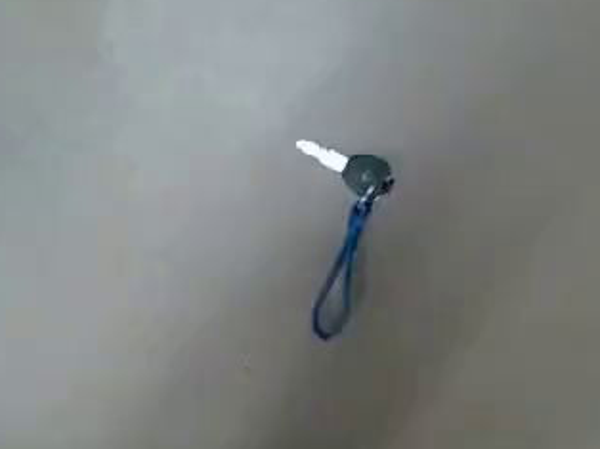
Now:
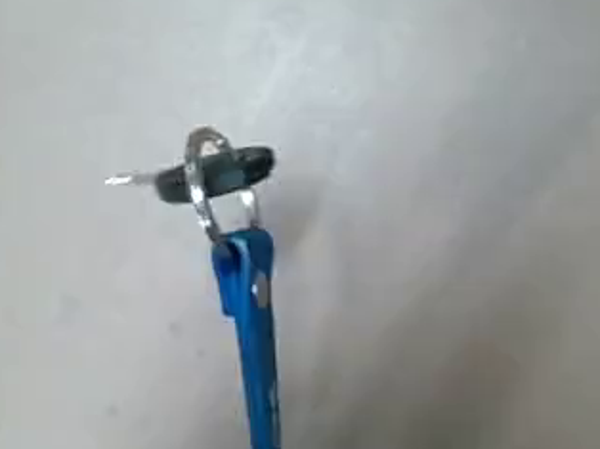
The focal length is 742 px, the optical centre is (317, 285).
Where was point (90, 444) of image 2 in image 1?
[155, 332]
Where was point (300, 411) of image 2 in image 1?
[274, 331]
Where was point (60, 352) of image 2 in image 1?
[146, 279]
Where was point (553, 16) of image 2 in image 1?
[444, 144]
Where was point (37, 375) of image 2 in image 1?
[131, 290]
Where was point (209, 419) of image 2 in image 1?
[223, 328]
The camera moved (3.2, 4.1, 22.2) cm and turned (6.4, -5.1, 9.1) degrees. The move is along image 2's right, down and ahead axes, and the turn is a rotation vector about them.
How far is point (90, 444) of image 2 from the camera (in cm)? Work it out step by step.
Same point in image 1: (155, 332)
Lens distortion: small
Without the rotation = (155, 332) rotated by (-6.4, 5.1, -9.1) degrees = (237, 435)
Parallax in x = 237 − 90 = 147 px
Pixels from centre = 237 − 317 = -80 px
Depth = (focal length × move right − pixels from centre × move ahead) / parallax = (742 × 3.2 − (-80) × 22.2) / 147 = (2374.4 − (-1776)) / 147 = 4150.4 / 147 = 28.2 cm
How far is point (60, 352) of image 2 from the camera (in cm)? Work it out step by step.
Same point in image 1: (146, 279)
Lens distortion: small
Without the rotation = (146, 279) rotated by (-6.4, 5.1, -9.1) degrees = (221, 383)
Parallax in x = 221 − 60 = 161 px
Pixels from centre = 221 − 317 = -96 px
Depth = (focal length × move right − pixels from centre × move ahead) / parallax = (742 × 3.2 − (-96) × 22.2) / 161 = (2374.4 − (-2131.2)) / 161 = 4505.6 / 161 = 28.0 cm
